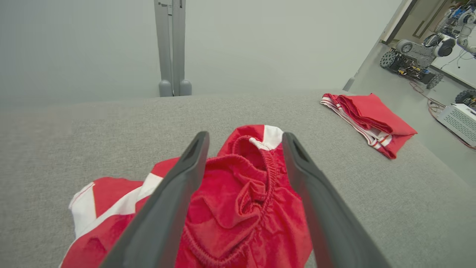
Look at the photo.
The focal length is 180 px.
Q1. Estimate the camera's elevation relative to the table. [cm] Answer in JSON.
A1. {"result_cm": 21.6}

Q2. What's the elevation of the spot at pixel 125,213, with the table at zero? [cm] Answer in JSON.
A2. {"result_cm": 3.4}

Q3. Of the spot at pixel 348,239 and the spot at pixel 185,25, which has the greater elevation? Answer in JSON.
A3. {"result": "spot at pixel 348,239"}

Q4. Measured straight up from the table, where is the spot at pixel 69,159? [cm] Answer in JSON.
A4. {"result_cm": 0.0}

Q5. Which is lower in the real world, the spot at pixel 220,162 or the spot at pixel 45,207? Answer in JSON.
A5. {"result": "spot at pixel 45,207"}

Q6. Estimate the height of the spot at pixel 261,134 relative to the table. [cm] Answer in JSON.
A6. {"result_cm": 6.7}

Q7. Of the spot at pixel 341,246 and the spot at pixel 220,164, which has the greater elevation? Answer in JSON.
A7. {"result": "spot at pixel 341,246"}

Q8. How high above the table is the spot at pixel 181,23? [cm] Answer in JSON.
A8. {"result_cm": 5.8}

